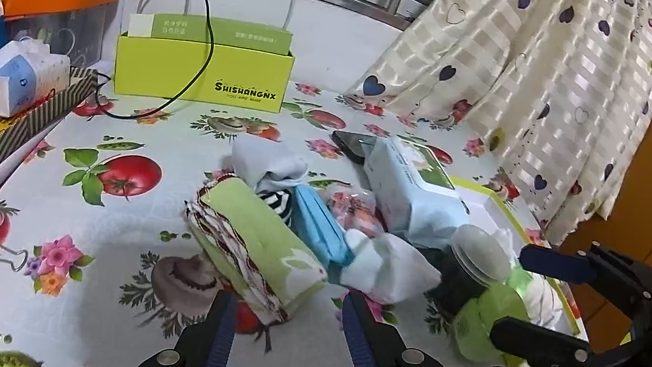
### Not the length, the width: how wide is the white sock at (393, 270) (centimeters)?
5.0cm

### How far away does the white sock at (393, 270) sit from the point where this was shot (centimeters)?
19.6cm

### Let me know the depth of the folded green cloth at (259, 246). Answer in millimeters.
191mm

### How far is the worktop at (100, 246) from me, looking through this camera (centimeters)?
19.4cm

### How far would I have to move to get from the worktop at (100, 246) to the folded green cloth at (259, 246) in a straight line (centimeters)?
11.9cm

